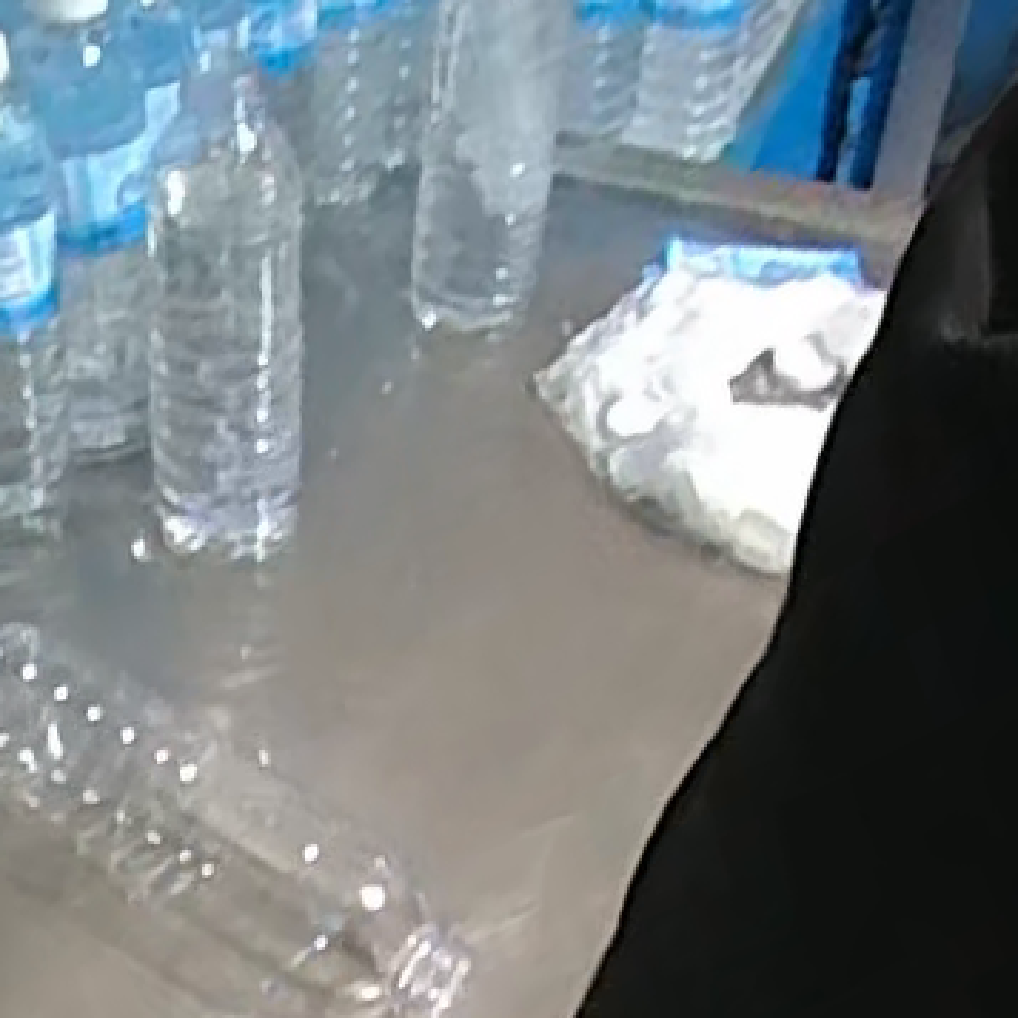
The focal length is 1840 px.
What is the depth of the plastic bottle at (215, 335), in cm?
72.8
